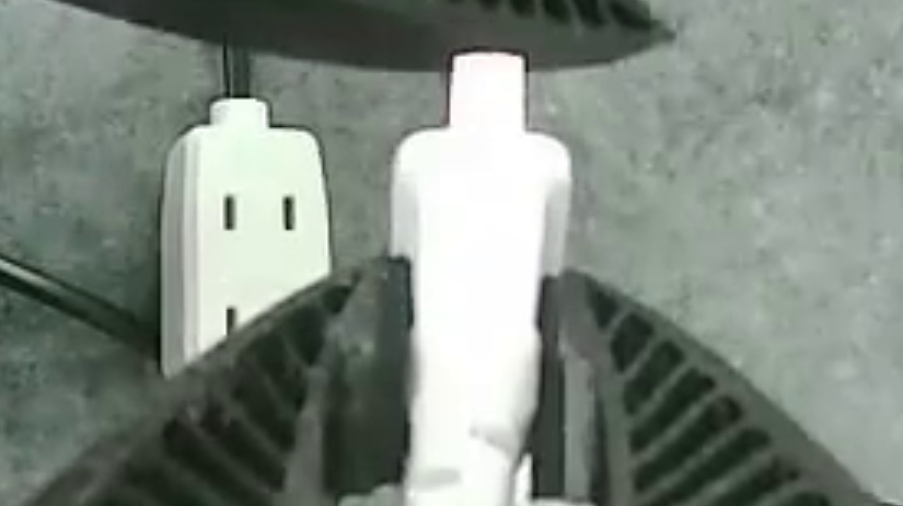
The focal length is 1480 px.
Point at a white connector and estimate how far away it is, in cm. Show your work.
Location: (241, 221)
Edge pixels: (162, 236), (330, 236)
Apparent size = 330 − 162 = 168 px
Actual size ≈ 3.2 cm
Depth = focal length × actual size / apparent size = 1480 × 3.2 / 168 = 28.2 cm
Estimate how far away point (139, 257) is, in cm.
30.1
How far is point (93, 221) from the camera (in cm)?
30.0
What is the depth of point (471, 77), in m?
0.138
